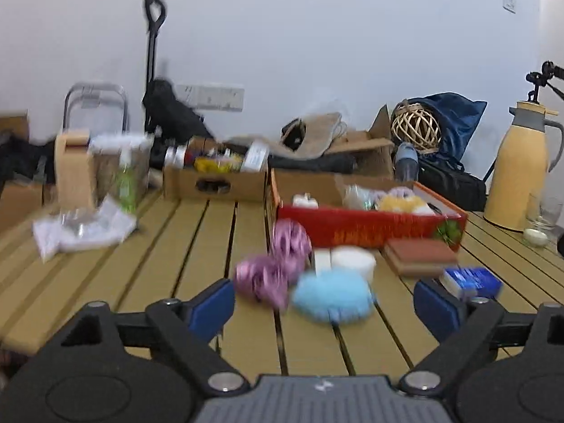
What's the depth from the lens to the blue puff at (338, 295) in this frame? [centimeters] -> 34.4 cm.
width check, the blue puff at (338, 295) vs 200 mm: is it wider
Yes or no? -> No
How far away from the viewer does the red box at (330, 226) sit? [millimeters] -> Approximately 499 mm.
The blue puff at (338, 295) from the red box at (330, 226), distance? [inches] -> The distance is about 6.6 in.
